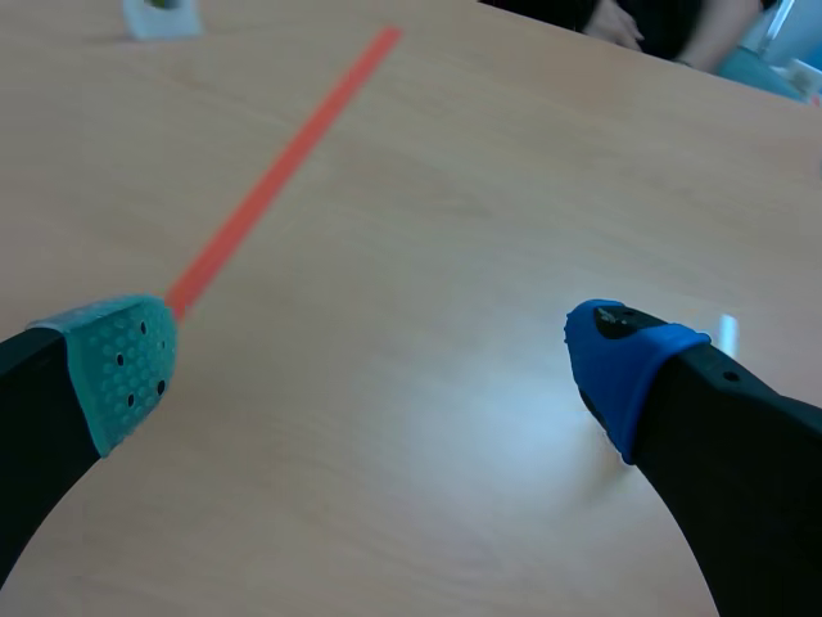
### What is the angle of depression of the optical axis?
60°

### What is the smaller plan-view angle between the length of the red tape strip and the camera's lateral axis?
67°

